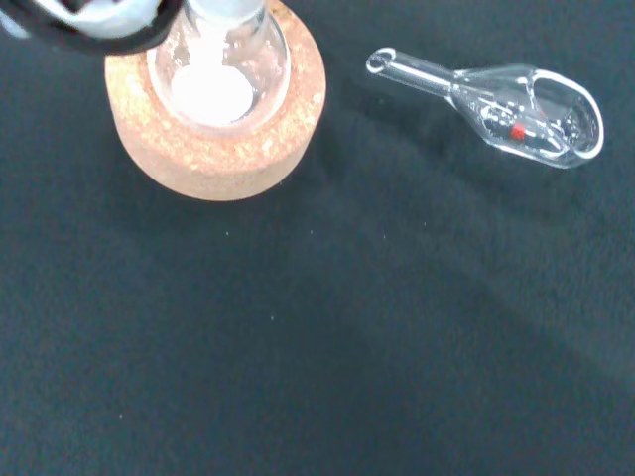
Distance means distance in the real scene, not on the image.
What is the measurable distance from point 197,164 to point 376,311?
9.0cm

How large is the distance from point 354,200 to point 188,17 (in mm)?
99

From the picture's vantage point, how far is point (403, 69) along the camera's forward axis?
256 millimetres

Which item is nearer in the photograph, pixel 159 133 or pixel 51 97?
pixel 159 133

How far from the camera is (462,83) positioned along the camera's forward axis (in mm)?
256

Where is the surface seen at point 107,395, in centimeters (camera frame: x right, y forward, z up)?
(-7.3, 20.9, -5.4)

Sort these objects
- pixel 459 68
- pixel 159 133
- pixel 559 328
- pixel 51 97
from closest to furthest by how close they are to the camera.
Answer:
pixel 159 133 → pixel 51 97 → pixel 559 328 → pixel 459 68

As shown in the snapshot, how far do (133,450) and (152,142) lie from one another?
0.105 metres

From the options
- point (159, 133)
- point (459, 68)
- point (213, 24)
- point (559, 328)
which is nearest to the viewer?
point (213, 24)

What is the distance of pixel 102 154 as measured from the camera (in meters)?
0.233

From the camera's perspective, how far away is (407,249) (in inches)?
9.83

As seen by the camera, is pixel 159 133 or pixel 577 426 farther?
pixel 577 426

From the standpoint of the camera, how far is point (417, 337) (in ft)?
0.787

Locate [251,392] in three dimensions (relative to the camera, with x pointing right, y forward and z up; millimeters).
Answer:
(-25, 220, -56)

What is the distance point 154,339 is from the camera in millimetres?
218

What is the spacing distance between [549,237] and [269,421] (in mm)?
144

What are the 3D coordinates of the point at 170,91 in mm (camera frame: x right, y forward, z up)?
(-53, 213, 52)

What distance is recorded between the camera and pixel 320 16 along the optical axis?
0.272 metres

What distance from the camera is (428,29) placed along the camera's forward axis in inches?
11.16

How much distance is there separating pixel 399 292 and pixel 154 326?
95 millimetres

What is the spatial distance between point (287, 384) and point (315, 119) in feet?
0.324

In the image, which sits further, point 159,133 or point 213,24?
point 159,133

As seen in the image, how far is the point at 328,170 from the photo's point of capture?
9.92 inches
